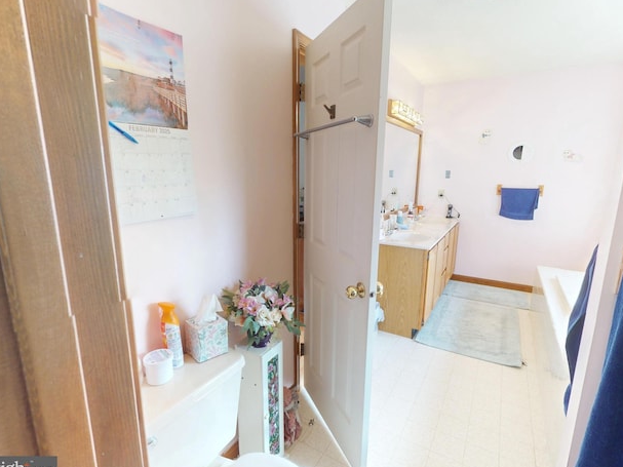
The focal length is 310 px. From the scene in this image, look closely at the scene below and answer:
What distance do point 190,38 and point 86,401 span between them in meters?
1.21

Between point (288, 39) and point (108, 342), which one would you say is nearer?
point (108, 342)

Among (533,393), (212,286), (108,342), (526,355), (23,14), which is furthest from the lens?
(526,355)

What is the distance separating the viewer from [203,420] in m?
1.05

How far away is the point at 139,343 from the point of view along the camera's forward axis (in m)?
1.07

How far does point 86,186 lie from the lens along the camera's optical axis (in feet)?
0.81

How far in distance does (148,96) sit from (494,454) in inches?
87.7

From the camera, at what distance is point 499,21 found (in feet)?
7.32

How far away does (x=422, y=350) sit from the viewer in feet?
8.39

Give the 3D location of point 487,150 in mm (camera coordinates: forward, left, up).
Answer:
(3775, -2080, 985)

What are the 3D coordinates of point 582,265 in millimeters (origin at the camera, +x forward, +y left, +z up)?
(3551, -3014, -356)

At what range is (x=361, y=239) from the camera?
126cm

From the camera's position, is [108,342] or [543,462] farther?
[543,462]

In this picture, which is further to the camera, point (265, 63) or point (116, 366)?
point (265, 63)

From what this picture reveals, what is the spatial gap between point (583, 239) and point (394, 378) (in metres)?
2.88

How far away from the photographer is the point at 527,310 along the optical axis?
334cm

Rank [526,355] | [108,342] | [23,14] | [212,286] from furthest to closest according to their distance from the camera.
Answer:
[526,355]
[212,286]
[108,342]
[23,14]

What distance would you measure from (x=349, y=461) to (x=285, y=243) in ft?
3.66

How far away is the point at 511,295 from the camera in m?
3.71

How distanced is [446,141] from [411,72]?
39.4 inches

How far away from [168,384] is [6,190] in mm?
1002

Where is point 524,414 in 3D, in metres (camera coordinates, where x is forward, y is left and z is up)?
(1.89, -1.27, -1.08)

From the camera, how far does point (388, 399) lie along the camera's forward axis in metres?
2.00
